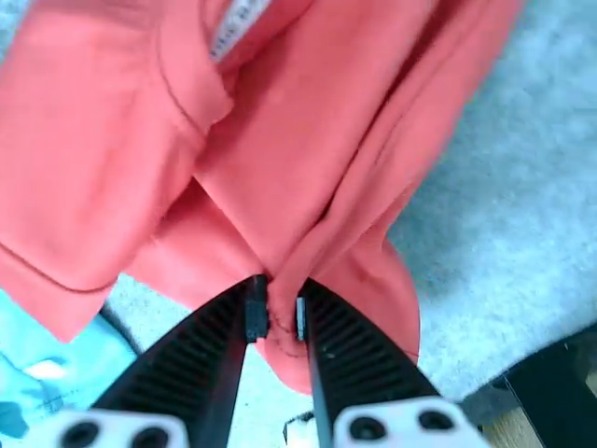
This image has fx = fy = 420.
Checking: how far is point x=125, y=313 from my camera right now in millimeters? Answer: That's 229 millimetres.
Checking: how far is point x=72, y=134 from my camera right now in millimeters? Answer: It's about 142 millimetres away.
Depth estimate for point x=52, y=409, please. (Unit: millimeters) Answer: Approximately 224 millimetres.
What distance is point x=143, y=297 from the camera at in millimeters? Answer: The depth is 224 millimetres.
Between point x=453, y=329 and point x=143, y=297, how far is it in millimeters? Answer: I'd say 173 millimetres.
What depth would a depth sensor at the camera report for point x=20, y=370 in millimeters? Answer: Somewhere near 212 millimetres.
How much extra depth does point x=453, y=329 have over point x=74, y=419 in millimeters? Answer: Estimated 170 millimetres.
